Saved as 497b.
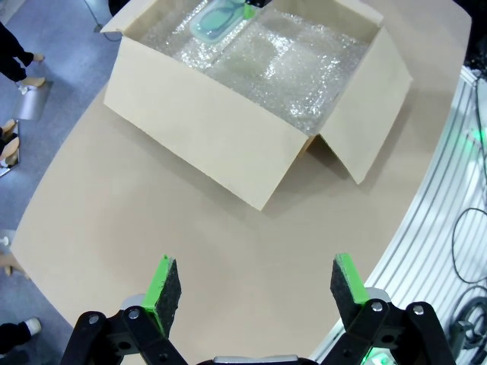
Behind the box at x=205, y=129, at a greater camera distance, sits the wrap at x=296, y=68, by 6.1 centimeters.
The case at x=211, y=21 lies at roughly 38.3 centimeters from the camera.
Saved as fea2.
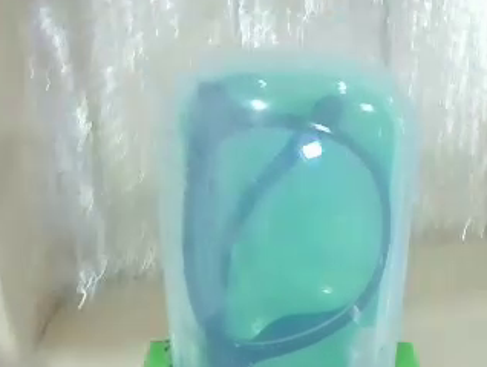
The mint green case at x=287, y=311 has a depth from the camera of 12.5 centimeters.
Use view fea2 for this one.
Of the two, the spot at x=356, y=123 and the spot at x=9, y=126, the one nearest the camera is the spot at x=356, y=123.
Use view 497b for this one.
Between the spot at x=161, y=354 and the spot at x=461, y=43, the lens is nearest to the spot at x=161, y=354.
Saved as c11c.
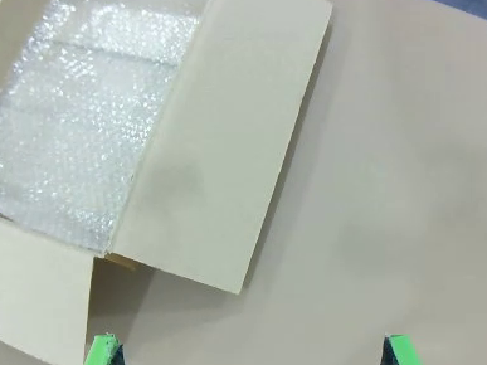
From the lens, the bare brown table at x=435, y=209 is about 43.9 centimeters away.
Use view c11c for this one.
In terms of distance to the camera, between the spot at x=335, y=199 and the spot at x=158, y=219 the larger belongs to the spot at x=335, y=199.
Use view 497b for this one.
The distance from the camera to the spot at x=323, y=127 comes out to 33.1 centimeters.
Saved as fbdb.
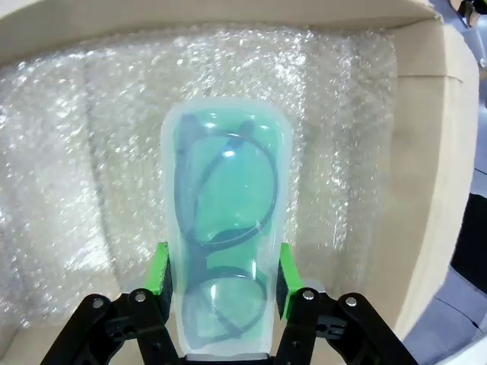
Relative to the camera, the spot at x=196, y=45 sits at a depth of 17.1 centimeters.
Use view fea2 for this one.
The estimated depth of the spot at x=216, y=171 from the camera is 12.3 centimeters.
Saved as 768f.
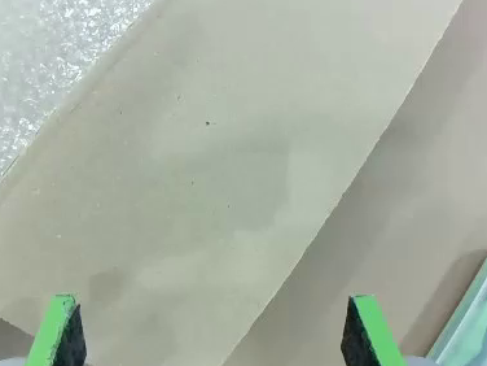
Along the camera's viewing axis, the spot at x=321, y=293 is 25.8 centimeters out.
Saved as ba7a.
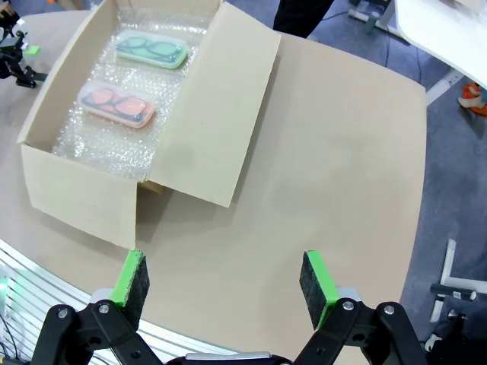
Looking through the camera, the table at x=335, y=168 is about 45.6 centimeters away.
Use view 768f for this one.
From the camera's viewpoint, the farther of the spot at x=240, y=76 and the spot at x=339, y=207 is the spot at x=339, y=207.
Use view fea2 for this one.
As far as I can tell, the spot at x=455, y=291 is 28.9 centimeters from the camera.
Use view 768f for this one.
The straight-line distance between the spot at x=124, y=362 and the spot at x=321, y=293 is 12.4 centimeters.
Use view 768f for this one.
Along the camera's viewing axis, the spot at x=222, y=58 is 17.1 centimeters out.
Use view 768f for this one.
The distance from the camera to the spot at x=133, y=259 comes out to 16.7 centimeters.
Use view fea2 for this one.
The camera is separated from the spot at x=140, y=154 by 33.7 centimeters.
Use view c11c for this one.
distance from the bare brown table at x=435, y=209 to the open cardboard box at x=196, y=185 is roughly 24.3 centimeters
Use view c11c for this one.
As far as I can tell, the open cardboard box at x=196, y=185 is 38.6 centimeters from the camera.
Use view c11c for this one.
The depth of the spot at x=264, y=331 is 41.9 centimeters.
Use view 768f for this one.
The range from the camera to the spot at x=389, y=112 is 23.6 centimeters.
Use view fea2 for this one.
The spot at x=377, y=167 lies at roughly 12.2 centimeters from the camera.
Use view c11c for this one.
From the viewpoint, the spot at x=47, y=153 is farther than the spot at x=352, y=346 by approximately 6.9 centimeters.
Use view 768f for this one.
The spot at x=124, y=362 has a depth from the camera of 17.4 centimeters.
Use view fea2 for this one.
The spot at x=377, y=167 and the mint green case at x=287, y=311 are 3.9 centimeters apart.
